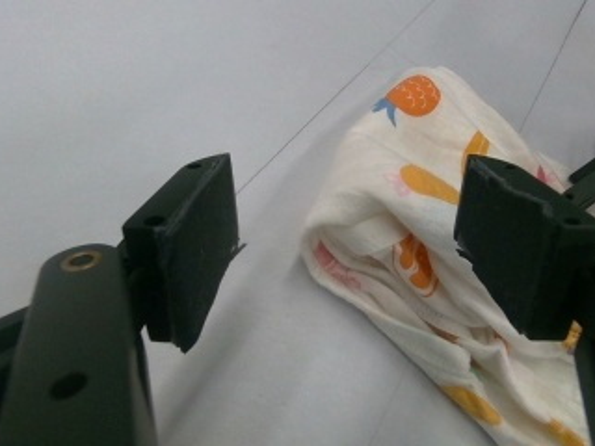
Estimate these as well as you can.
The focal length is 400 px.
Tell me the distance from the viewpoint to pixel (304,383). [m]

0.134 metres

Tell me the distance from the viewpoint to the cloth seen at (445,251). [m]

0.132 metres

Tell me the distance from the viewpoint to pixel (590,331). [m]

0.072 metres

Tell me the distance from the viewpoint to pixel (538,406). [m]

0.141 metres

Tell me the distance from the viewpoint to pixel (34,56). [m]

0.170 metres

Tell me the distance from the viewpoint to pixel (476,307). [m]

0.137 metres

